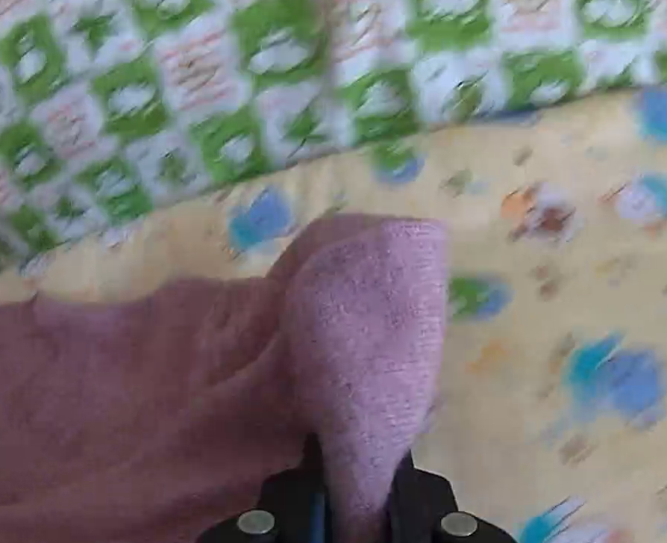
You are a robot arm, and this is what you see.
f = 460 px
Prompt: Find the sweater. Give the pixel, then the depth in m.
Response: <373, 347>, 0.11 m

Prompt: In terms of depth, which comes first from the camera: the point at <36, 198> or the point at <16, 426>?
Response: point at <16, 426>

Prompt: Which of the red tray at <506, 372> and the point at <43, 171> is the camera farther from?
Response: Not visible.

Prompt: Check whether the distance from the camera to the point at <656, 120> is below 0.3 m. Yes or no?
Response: Yes.

